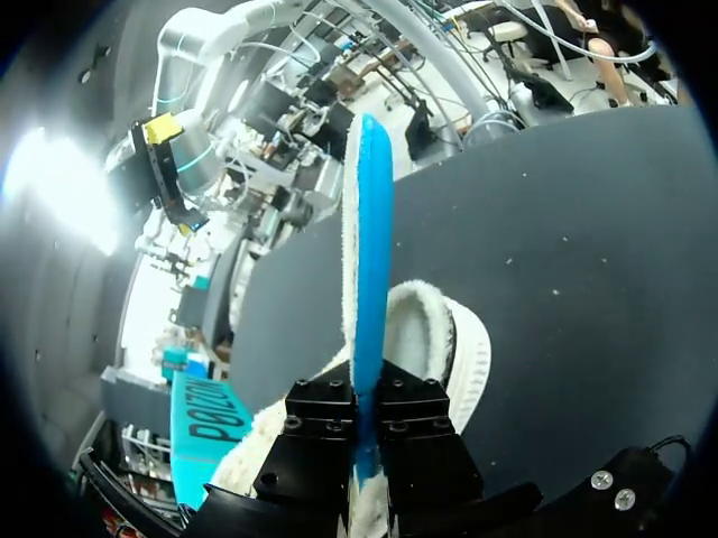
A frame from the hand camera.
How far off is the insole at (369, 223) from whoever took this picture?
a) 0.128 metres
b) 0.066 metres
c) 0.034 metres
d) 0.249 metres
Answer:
b
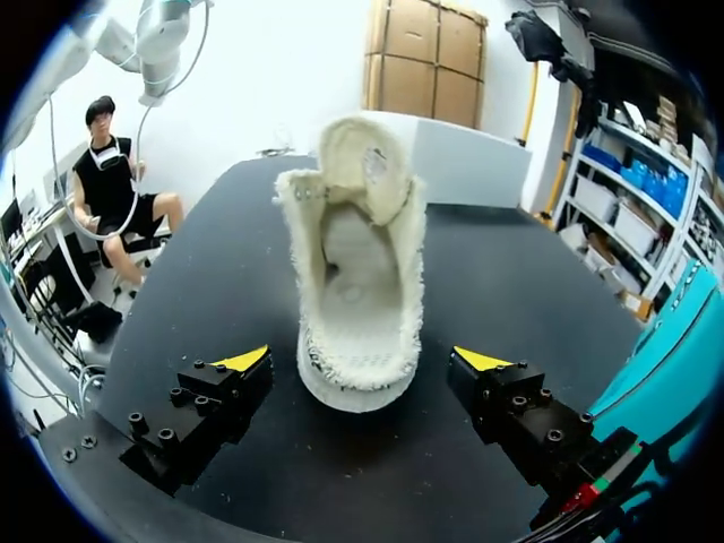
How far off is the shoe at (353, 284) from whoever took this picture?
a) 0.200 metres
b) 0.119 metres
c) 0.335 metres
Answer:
a
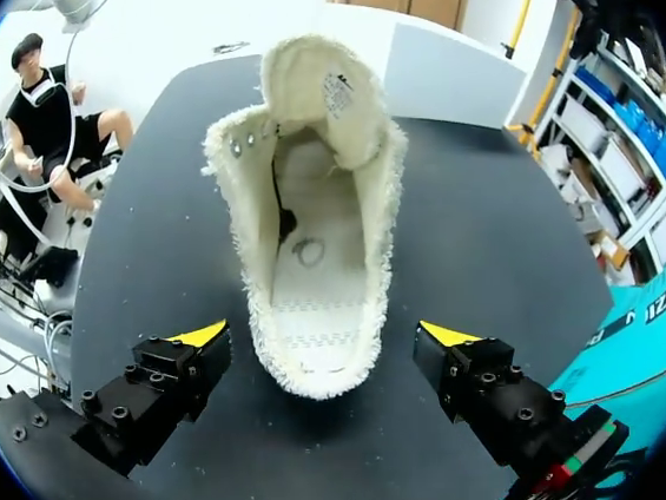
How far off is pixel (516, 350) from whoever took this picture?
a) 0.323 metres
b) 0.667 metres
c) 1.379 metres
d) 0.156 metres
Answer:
d
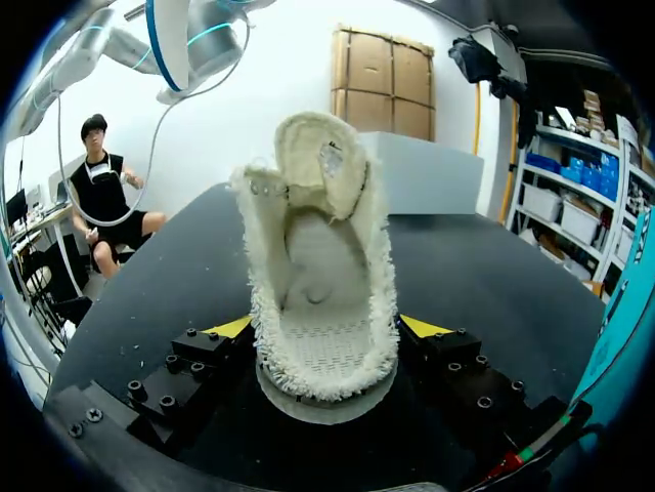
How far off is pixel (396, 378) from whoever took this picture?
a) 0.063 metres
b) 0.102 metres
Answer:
b
